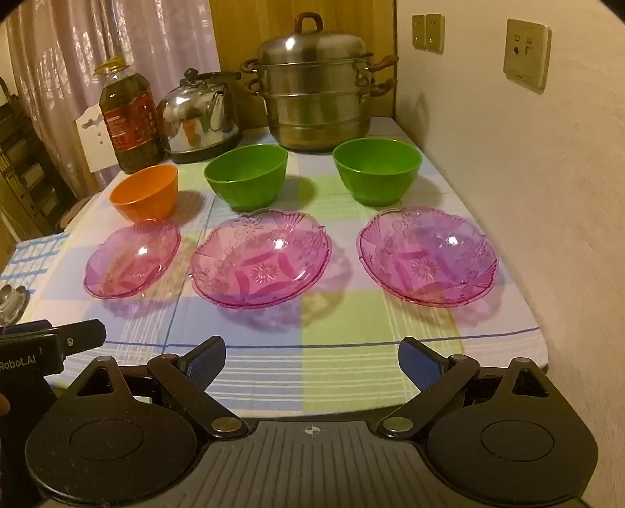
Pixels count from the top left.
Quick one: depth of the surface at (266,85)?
56.1cm.
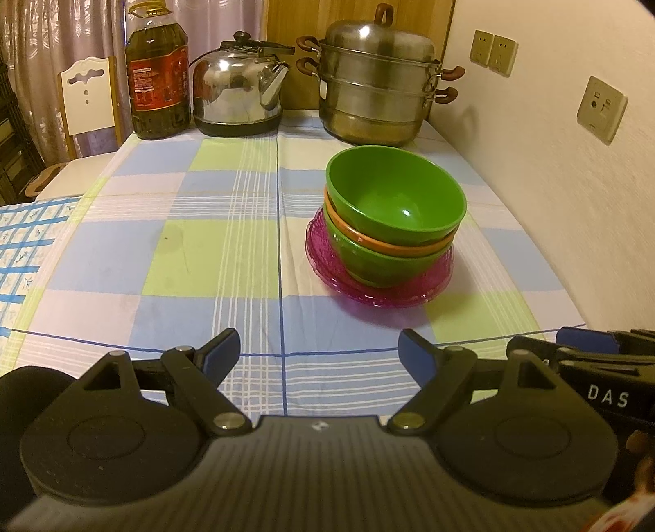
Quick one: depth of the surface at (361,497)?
3.9cm.
